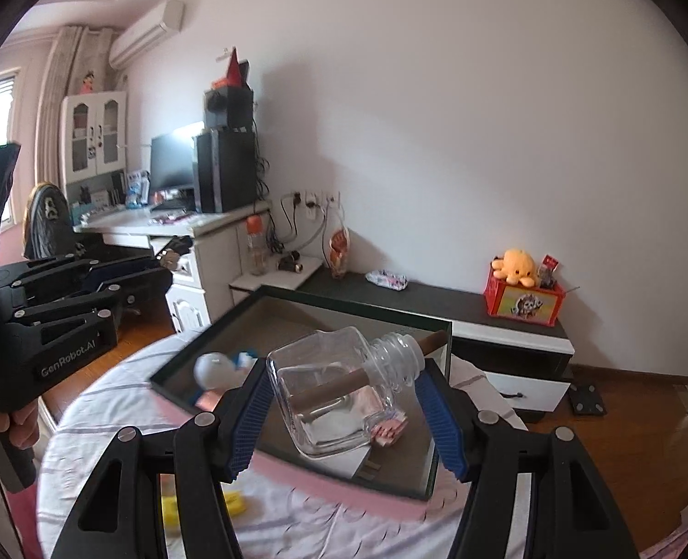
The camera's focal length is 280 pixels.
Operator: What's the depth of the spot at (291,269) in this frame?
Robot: 126.8 centimeters
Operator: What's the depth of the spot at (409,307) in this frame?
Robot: 108.9 centimeters
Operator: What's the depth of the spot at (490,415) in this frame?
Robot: 7.0 centimeters
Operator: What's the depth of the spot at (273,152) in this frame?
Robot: 128.0 centimeters
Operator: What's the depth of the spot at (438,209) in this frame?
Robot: 115.2 centimeters
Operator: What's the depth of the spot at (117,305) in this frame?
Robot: 11.4 centimeters
